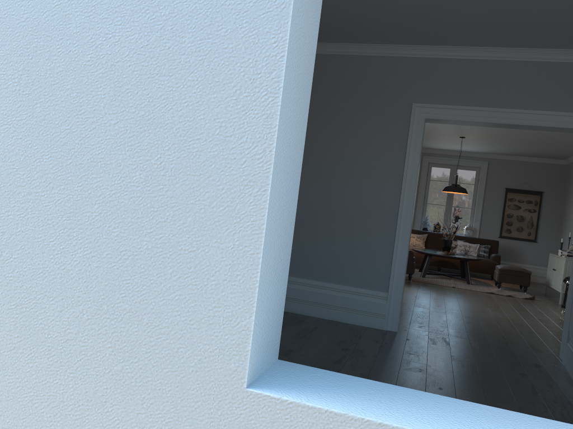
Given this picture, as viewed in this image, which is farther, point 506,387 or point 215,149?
point 506,387

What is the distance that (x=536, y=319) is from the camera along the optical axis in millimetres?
6356

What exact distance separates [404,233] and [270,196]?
4011mm

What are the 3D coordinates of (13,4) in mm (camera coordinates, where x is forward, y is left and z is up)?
(1105, 608, 461)

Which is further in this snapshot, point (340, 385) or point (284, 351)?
point (284, 351)

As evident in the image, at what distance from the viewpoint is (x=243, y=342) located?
0.94 m

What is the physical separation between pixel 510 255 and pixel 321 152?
25.8 feet

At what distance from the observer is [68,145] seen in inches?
41.7

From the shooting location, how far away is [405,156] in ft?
15.6

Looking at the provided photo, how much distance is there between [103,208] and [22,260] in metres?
0.24

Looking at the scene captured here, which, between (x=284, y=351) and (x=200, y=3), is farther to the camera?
(x=284, y=351)

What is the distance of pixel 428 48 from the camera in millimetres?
4687

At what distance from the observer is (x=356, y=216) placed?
16.1 feet

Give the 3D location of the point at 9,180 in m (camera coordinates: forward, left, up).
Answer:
(1.10, 0.61, 0.07)

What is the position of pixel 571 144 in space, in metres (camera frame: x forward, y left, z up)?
(8.84, -5.07, 1.19)

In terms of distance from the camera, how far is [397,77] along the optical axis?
4822mm

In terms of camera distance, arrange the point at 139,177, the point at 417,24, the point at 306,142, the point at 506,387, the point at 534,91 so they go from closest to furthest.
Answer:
1. the point at 139,177
2. the point at 506,387
3. the point at 417,24
4. the point at 534,91
5. the point at 306,142

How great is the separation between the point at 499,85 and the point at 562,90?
53 centimetres

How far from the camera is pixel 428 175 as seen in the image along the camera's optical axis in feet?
38.4

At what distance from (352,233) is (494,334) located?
187 centimetres

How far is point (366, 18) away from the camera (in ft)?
13.7

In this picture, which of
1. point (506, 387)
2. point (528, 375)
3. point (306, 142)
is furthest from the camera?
point (306, 142)

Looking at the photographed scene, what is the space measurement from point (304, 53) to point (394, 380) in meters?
2.86
